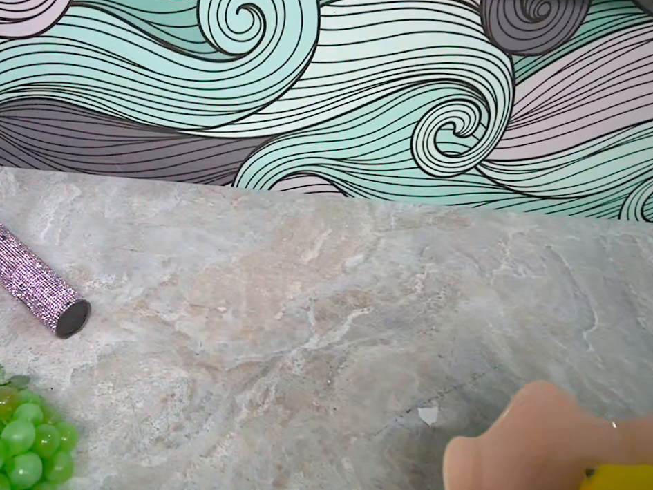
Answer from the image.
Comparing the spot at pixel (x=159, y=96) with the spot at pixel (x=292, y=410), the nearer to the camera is the spot at pixel (x=292, y=410).
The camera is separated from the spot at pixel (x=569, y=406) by 14.4in.
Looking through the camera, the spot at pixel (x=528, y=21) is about 23.8in away.
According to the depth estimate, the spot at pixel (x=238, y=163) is 24.0in from the camera.
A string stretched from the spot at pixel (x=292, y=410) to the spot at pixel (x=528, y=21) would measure 19.4in.
